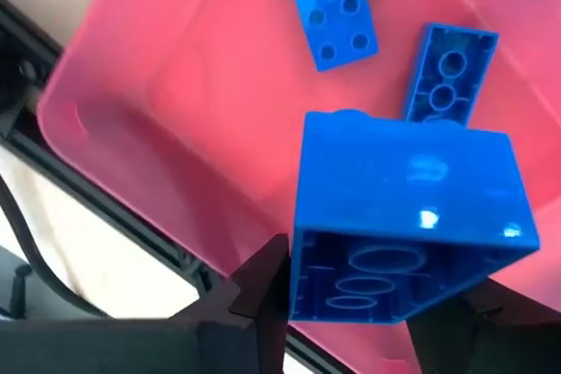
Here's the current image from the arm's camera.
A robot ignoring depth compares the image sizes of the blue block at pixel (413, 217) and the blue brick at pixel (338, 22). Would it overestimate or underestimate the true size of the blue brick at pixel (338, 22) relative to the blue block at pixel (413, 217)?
Underestimate

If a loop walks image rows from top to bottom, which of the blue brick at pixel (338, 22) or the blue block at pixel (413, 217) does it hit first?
The blue brick

